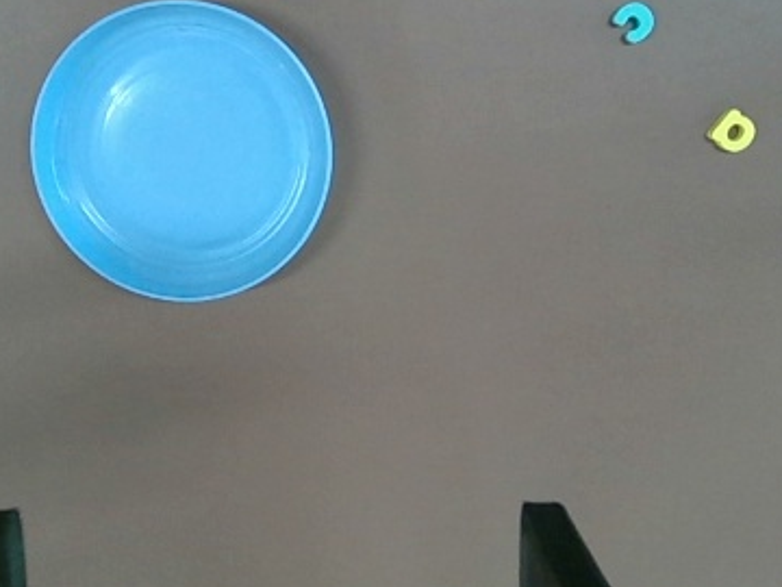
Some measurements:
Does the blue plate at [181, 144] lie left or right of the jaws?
left
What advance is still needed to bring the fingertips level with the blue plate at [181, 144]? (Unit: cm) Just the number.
41.3
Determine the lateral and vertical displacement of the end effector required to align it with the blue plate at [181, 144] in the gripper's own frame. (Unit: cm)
left: 9.1 / up: 6.9
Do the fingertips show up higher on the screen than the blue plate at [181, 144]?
no
